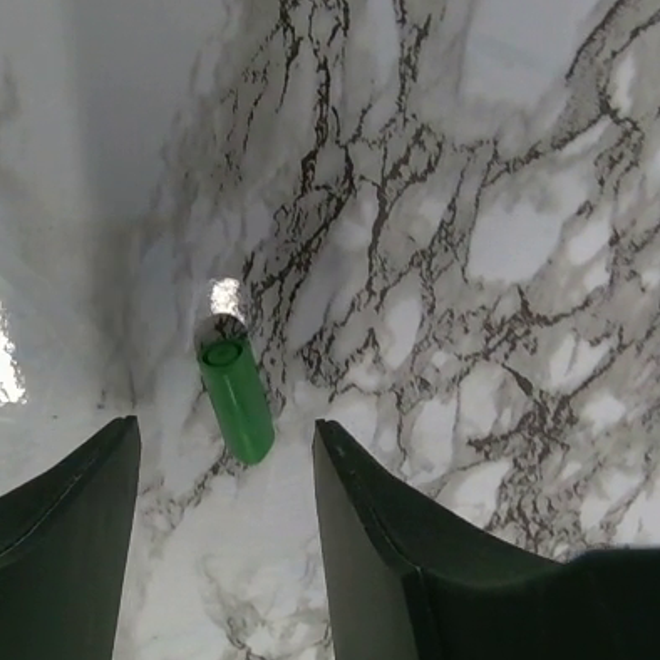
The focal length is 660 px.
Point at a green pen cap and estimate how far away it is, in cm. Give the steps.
Pixel: (226, 364)
Opposite edges: (214, 409), (263, 393)
Size in the image = √((263 - 214)² + (409 - 393)²) = 52 px
True size ≈ 1.2 cm
Depth = focal length · true size / size in the image = 660 · 1.2 / 52 = 15.2 cm
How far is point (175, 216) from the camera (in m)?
0.131
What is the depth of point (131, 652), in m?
0.226
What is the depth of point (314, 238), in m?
0.138
